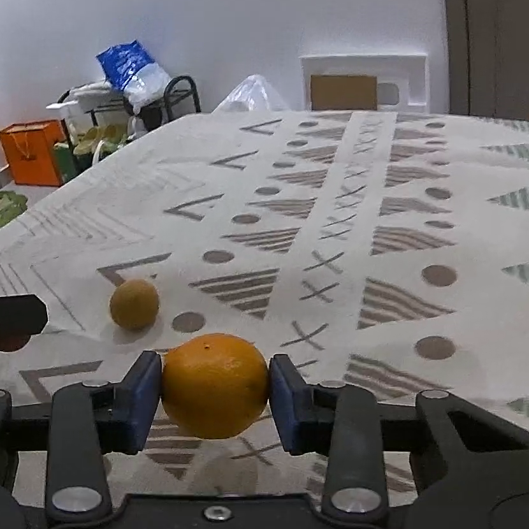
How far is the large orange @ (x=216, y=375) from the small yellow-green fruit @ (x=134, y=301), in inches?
5.2
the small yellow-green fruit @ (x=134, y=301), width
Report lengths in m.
0.026
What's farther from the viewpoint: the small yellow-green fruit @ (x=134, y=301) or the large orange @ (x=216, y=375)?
small yellow-green fruit
